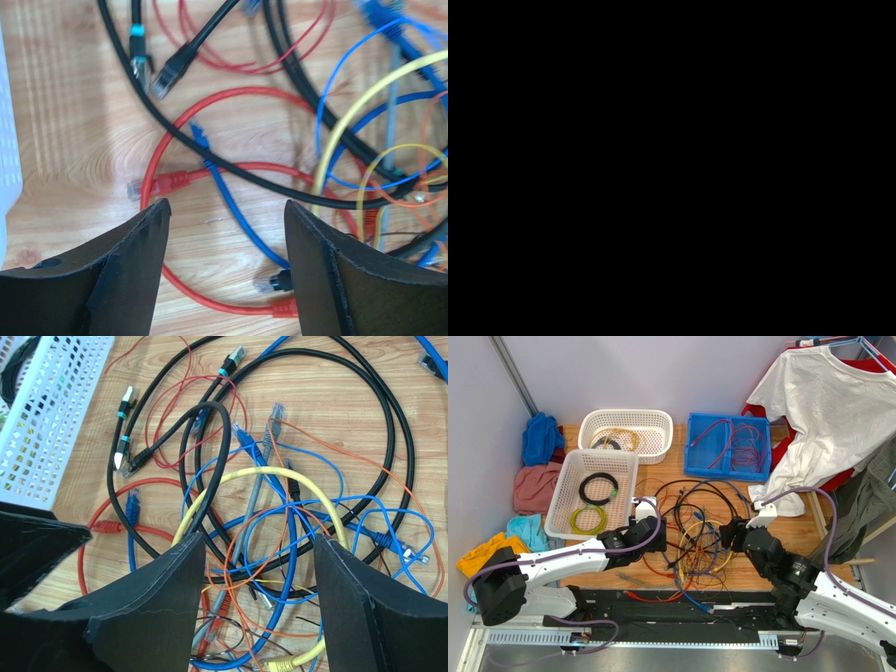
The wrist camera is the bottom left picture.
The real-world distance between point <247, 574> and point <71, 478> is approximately 28 cm.
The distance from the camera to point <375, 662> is 6 cm.
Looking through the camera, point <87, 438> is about 46 cm away.
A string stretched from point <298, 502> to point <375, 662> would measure 21 cm.
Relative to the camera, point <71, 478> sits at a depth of 45 cm.
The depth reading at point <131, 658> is 7 cm.
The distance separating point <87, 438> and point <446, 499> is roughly 42 cm.
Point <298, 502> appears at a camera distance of 27 cm.
